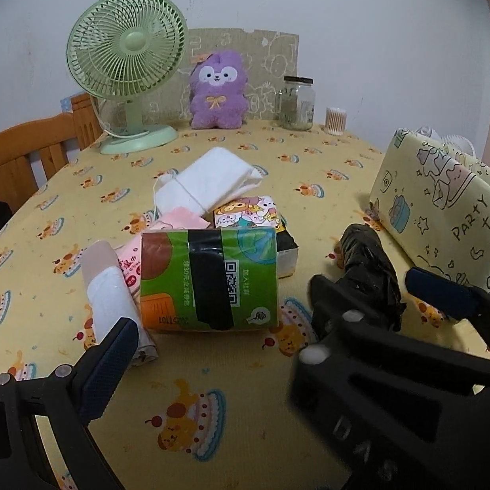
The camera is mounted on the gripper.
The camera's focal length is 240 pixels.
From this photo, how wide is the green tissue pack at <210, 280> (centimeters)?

7.0

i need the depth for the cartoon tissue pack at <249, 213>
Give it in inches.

7.2

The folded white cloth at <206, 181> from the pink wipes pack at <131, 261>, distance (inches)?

3.5

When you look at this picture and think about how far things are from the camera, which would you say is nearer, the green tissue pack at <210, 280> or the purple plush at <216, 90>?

green tissue pack

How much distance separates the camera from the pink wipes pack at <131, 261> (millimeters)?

161

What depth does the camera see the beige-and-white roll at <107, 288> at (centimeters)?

13.3

